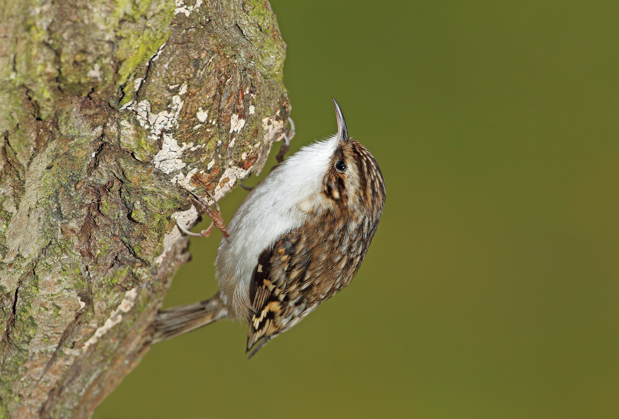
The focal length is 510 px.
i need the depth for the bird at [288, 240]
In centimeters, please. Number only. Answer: 17.0
